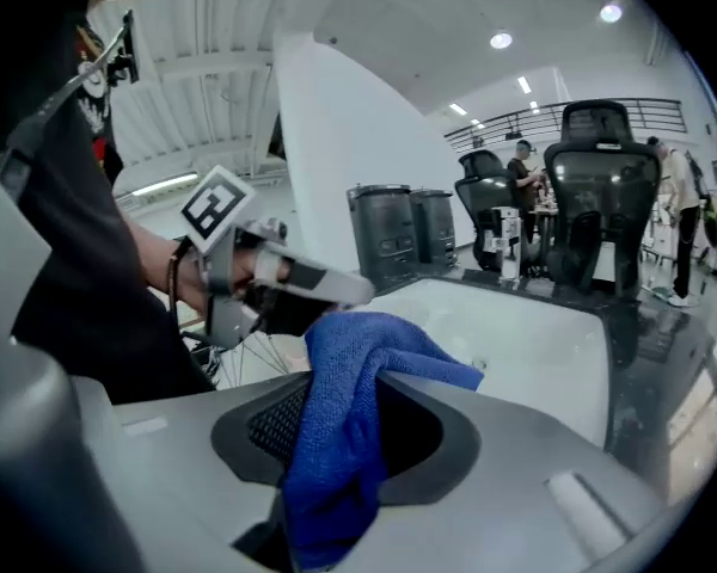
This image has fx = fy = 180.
<question>Is the surface at (314, 267) farther from the camera than the surface at (408, 369)?
A. Yes
B. No</question>
<answer>A.</answer>
<question>what depth is the cloth at (351, 375) at
A. 95 millimetres
B. 394 millimetres
C. 194 millimetres</question>
<answer>A.</answer>
<question>distance from camera to the surface at (467, 272)?
A. 283 millimetres
B. 487 millimetres
C. 836 millimetres
D. 1436 millimetres</question>
<answer>B.</answer>
<question>State how much farther from the camera the surface at (359, 332) is than the surface at (329, 411).
A. 6 millimetres
B. 25 millimetres
C. 13 millimetres
D. 49 millimetres</question>
<answer>B.</answer>
<question>distance from camera to the surface at (375, 208)?
A. 624 millimetres
B. 1280 millimetres</question>
<answer>B.</answer>
<question>From the cloth at (351, 375), how far is the surface at (375, 208)?
A. 1350 millimetres
B. 671 millimetres</question>
<answer>A.</answer>
<question>If I'm looking through this camera, how far away is the surface at (204, 219)?
A. 58 millimetres
B. 113 millimetres</question>
<answer>B.</answer>
